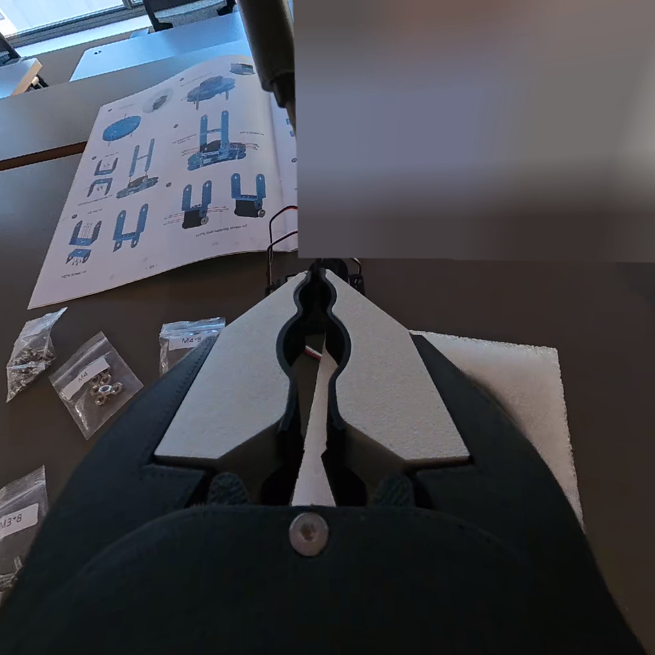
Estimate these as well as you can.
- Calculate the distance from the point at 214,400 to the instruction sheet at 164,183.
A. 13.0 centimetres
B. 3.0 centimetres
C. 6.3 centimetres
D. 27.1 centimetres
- D
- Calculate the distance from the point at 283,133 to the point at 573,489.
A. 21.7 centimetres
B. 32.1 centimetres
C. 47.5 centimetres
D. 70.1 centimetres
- B
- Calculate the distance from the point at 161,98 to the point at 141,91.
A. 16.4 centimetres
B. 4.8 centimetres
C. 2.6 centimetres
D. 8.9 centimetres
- B
